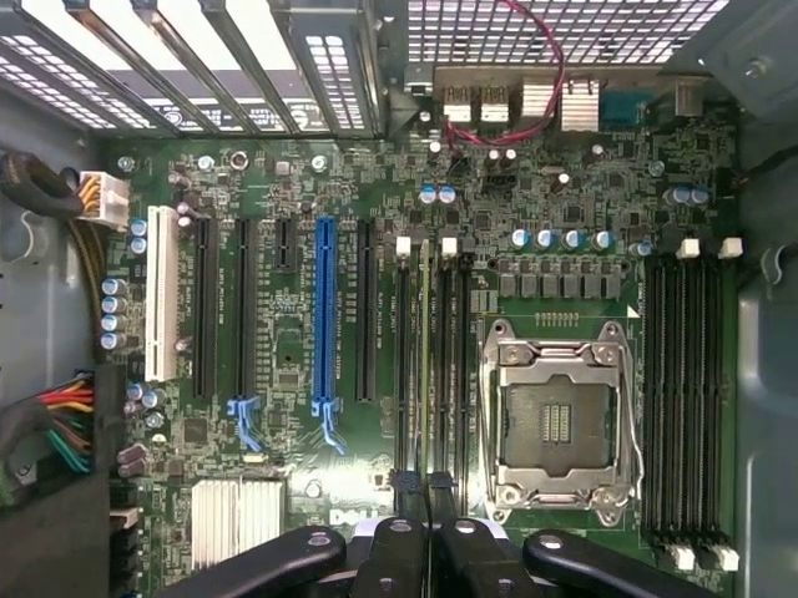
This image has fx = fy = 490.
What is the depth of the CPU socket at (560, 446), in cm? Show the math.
Physical span ~ 8.3 cm
Endpoints: (559, 507), (562, 340)
Span in the image = sqrt((562 - 559)**2 + (507 - 340)**2) = 167 px
Depth = focal length * physical span / span in the image = 490 * 8.3 / 167 = 24.4 cm
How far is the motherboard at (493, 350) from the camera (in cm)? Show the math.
Physical span ~ 31.7 cm
Endpoints: (110, 351), (733, 350)
Span in the image = sqrt((733 - 110)**2 + (351 - 350)**2) = 623 px
Depth = focal length * physical span / span in the image = 490 * 31.7 / 623 = 24.9 cm
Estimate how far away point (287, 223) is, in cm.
24.5
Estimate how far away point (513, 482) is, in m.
0.24
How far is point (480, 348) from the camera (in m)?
0.24
